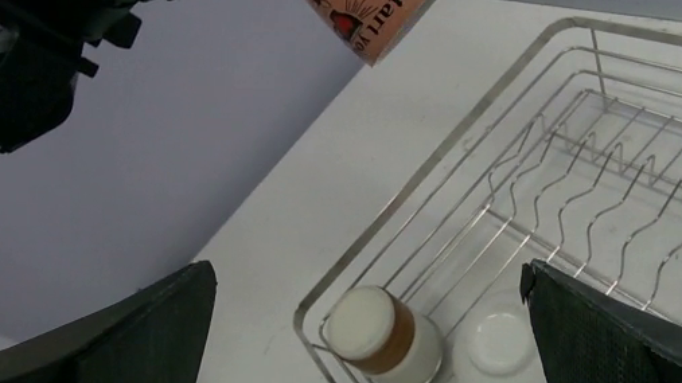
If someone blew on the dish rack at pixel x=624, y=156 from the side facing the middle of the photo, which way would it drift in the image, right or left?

right

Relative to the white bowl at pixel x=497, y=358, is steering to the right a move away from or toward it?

toward

